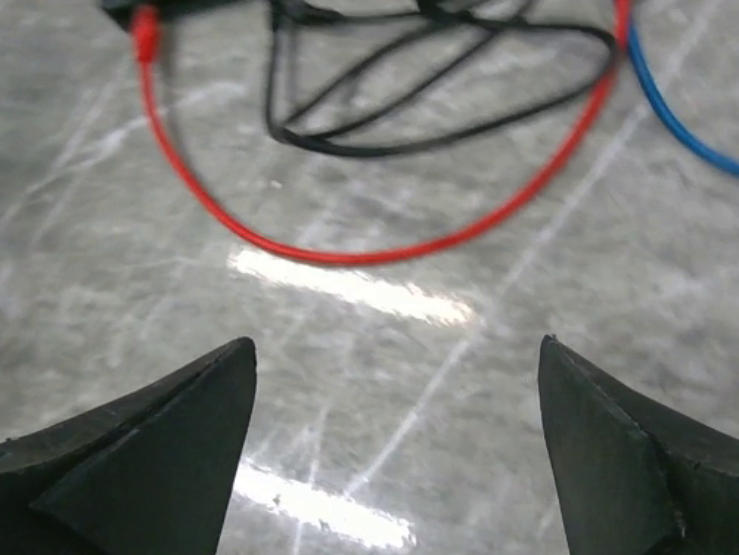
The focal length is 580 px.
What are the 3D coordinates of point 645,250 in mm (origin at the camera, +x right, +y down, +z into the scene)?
(130, -13, 265)

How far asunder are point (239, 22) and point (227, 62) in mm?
28

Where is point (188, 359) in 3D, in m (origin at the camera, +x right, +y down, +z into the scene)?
(-0.098, 0.045, 0.323)

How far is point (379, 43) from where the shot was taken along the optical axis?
1.103 ft

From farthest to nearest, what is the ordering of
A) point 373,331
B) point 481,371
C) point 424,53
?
1. point 424,53
2. point 373,331
3. point 481,371

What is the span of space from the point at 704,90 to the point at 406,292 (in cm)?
17.9

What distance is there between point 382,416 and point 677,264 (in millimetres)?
157

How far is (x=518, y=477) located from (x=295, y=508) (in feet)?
0.358

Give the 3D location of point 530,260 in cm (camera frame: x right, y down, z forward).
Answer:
(7.9, -0.8, 28.0)

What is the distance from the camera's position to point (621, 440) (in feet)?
0.278

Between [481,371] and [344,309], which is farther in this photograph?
[344,309]

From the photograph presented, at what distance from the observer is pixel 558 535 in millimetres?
247

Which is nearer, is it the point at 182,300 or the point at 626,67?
the point at 626,67

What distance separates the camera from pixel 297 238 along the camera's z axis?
32.1cm

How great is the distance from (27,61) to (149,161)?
14.0 centimetres

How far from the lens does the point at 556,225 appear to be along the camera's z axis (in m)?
0.280

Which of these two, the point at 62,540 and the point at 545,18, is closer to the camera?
the point at 62,540

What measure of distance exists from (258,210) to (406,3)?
0.148m

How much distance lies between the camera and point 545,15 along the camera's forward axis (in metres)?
0.310

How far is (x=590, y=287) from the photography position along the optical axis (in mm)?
268

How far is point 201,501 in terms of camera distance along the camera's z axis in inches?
4.52

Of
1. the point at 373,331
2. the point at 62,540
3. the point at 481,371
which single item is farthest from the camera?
the point at 373,331

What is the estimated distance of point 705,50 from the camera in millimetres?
279
